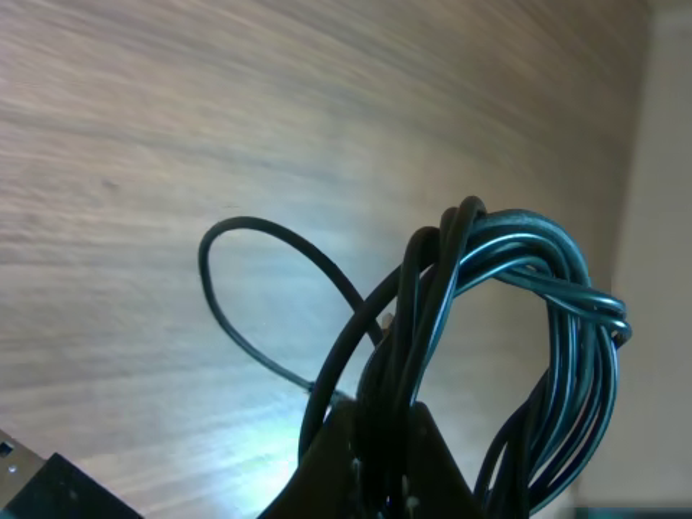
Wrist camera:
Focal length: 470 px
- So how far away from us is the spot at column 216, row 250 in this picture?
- About 11.9 inches
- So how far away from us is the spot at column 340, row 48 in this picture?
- About 13.3 inches
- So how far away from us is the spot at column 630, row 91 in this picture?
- About 25.5 inches
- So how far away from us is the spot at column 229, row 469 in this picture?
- About 13.1 inches
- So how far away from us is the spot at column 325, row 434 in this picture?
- About 3.0 inches
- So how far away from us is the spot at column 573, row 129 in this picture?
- About 22.1 inches
